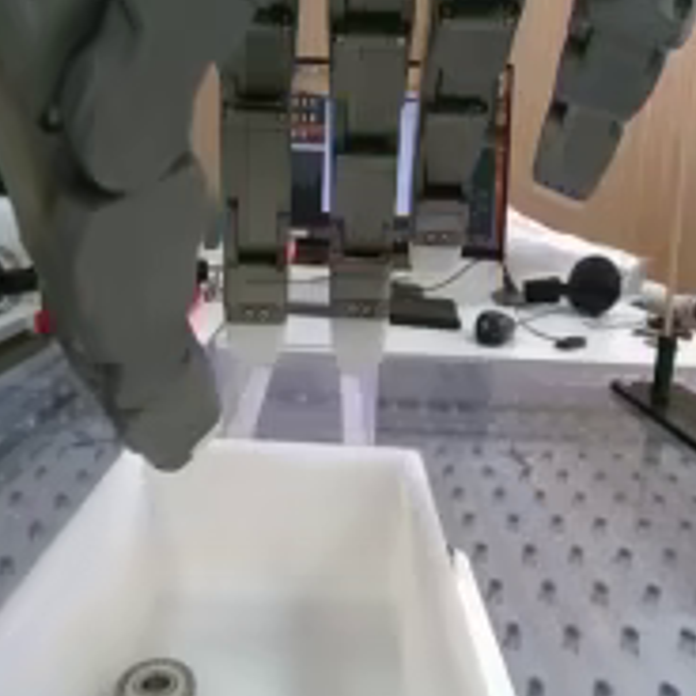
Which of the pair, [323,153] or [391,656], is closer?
[391,656]

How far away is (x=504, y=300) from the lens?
1167mm

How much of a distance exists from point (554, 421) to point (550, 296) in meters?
0.779

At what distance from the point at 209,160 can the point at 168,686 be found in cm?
264.3

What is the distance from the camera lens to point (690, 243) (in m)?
2.745

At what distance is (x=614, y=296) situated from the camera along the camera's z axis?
1.089m

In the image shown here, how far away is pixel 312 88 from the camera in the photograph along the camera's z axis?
1134 mm

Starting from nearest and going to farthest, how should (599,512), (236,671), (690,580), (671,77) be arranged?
(236,671), (690,580), (599,512), (671,77)

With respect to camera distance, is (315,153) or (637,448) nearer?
(637,448)

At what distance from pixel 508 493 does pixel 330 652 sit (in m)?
0.156

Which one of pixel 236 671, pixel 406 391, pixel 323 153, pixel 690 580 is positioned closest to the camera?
pixel 236 671

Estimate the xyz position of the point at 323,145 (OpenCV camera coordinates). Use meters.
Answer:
(-0.054, -0.335, 1.130)

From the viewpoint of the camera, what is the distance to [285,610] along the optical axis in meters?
0.205

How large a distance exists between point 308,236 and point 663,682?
1.005m

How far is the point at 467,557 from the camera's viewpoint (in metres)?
0.248

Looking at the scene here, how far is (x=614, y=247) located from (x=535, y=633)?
110.63 inches

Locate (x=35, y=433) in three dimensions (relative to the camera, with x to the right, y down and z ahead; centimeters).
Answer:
(-20.5, 4.2, 33.7)

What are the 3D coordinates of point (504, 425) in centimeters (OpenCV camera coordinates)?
(11.9, 4.4, 39.6)

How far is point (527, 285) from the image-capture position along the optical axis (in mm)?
1157

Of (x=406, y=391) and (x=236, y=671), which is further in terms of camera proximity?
(x=406, y=391)

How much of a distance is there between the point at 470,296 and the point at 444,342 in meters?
0.389

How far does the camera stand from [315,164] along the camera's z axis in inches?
44.63

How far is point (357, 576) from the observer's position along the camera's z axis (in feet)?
0.674
